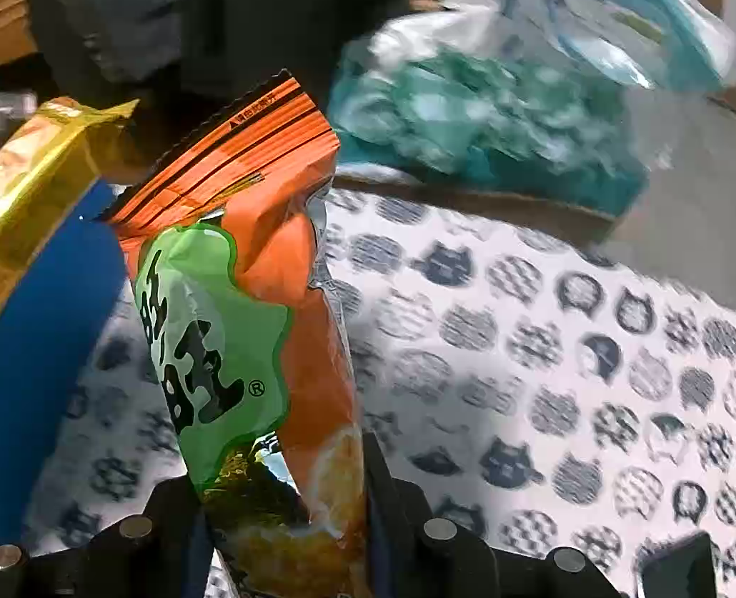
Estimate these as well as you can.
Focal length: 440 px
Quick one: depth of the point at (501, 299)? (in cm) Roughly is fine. 32 centimetres
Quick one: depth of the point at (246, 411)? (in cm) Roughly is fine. 8 centimetres
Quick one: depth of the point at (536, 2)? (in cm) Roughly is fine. 31 centimetres
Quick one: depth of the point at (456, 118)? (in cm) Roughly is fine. 36 centimetres
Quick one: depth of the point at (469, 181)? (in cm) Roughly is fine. 44 centimetres
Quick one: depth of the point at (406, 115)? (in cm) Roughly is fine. 36 centimetres
